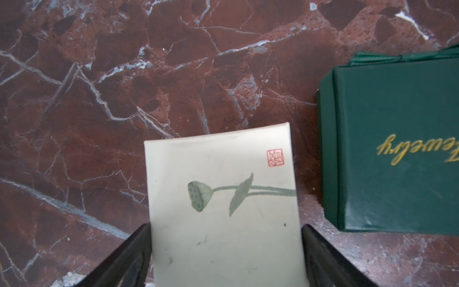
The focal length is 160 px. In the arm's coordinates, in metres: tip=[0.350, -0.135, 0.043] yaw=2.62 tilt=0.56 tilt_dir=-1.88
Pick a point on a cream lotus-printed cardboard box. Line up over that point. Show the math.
Cream lotus-printed cardboard box: pixel (227, 236)
Spot straight below the gripper: (228, 234)
Gap right in the image ≈ 0.000 m
Gap up in the image ≈ 0.001 m
Image right, in the arm's axes = (cos(yaw), sin(yaw)) = (cos(2.62), sin(2.62)) = (-0.867, 0.498)
Image up, in the arm's axes = (-sin(yaw), cos(yaw)) = (-0.498, -0.867)
Move = gap right × image right + gap up × image up = 0.000 × (-0.867, 0.498) + 0.001 × (-0.498, -0.867) = (0.000, -0.001) m
New position = tip + move = (0.350, -0.135) + (0.000, -0.001) = (0.350, -0.136) m
Distance to move = √(0.000² + (-0.001)²) = 0.001 m
Lined up before the move (within 0.02 m)? 0.001 < 0.02, so yes
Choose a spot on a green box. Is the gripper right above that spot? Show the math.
Green box: pixel (389, 100)
Spot straight below the gripper: (228, 234)
Gap right in the image ≈ 0.087 m
Gap up in the image ≈ 0.070 m
Image right, in the arm's axes = (cos(yaw), sin(yaw)) = (cos(2.62), sin(2.62)) = (-0.867, 0.498)
Image up, in the arm's axes = (-sin(yaw), cos(yaw)) = (-0.498, -0.867)
Move = gap right × image right + gap up × image up = 0.087 × (-0.867, 0.498) + 0.070 × (-0.498, -0.867) = (-0.110, -0.017) m
New position = tip + move = (0.350, -0.135) + (-0.110, -0.017) = (0.240, -0.152) m
Distance to move = √((-0.110)² + (-0.017)²) = 0.111 m
Lined up (within 0.02 m)? 0.111 ≥ 0.02, so no
